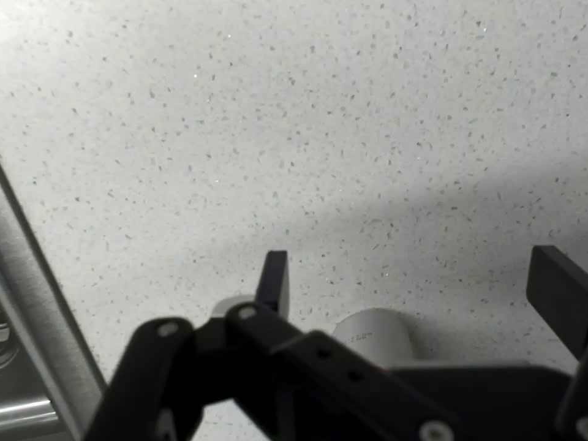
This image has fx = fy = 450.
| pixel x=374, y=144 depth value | 25 cm |
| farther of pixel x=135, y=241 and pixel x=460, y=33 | pixel x=135, y=241 |
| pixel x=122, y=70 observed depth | 26 cm |
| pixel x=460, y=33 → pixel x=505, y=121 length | 5 cm |
